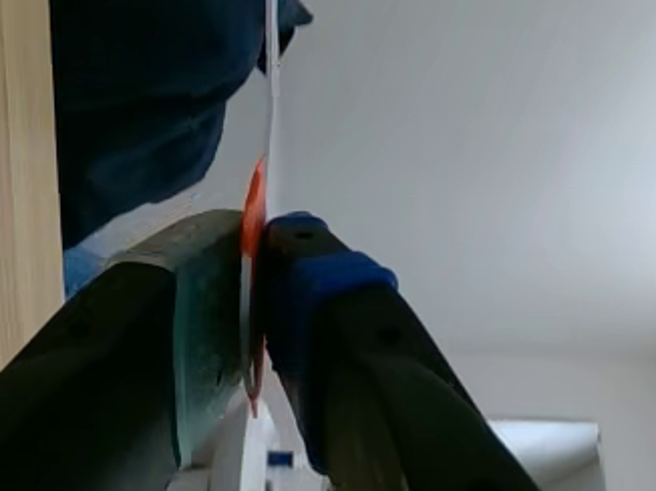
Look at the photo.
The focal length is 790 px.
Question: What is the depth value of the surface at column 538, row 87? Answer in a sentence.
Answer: The depth is 4.4ft.

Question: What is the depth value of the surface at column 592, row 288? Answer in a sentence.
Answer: The depth is 6.6ft.

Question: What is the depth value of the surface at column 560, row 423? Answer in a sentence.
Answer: The depth is 7.9ft.

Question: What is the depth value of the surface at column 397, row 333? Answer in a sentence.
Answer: The depth is 0.3ft.

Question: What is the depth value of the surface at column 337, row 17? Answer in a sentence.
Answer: The depth is 4.0ft.

